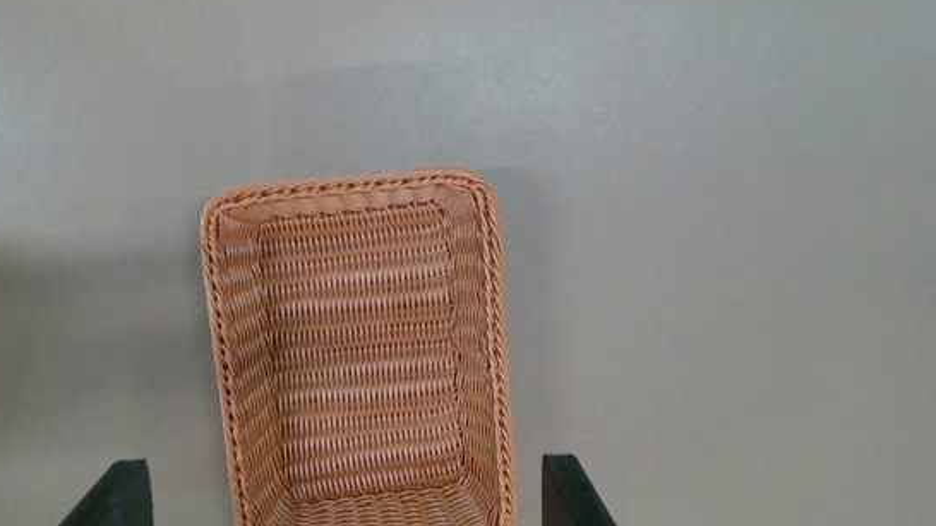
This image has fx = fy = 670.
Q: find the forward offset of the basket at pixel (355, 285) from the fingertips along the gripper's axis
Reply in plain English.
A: Roughly 44.0 centimeters.
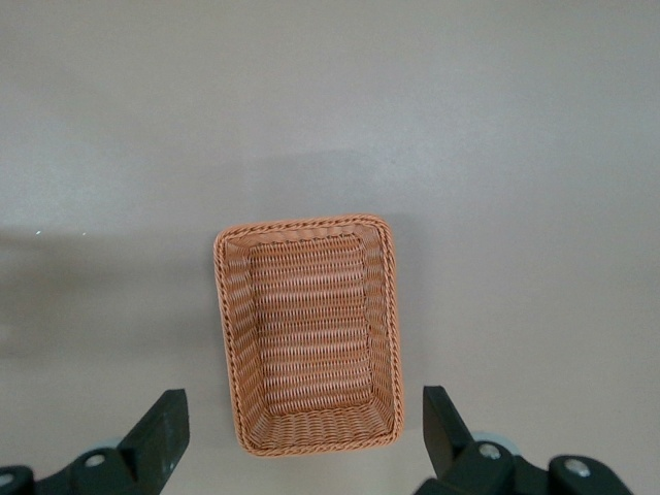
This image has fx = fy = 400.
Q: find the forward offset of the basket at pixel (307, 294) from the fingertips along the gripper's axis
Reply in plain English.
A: Roughly 44.0 centimeters.
